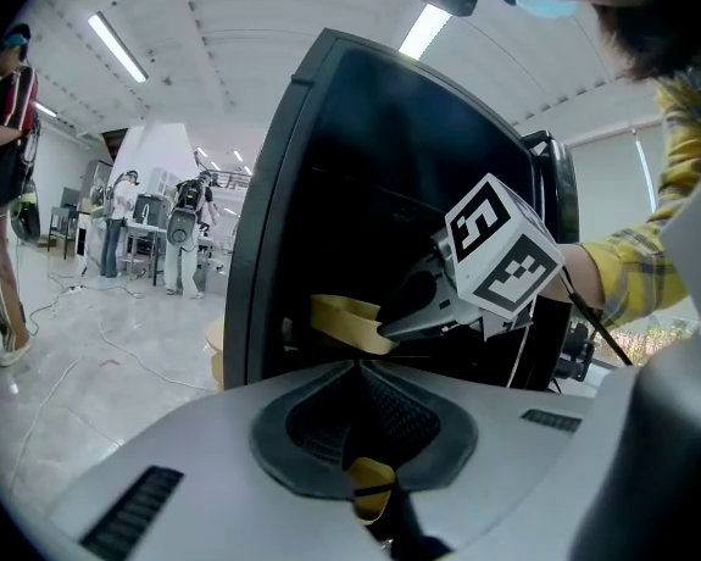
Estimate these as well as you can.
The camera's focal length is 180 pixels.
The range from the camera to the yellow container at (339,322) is twenty-five centimetres.
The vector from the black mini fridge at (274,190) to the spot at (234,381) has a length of fifteen centimetres.
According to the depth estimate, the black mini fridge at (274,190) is twelve centimetres from the camera.
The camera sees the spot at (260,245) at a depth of twelve centimetres.
